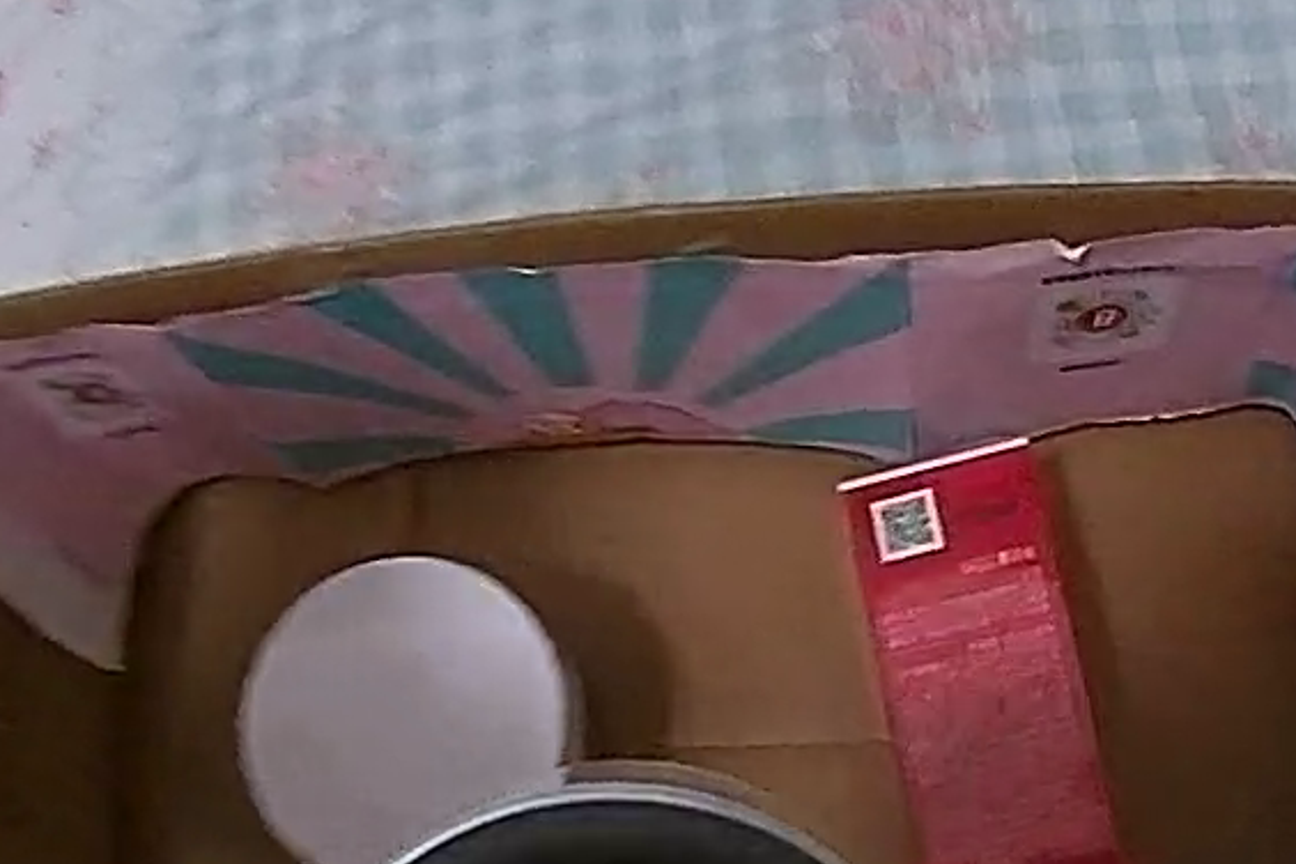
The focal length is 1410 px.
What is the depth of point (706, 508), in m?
0.323
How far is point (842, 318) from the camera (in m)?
0.257
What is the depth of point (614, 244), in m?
0.244
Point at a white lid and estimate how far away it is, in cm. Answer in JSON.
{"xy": [410, 692], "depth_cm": 27.5}
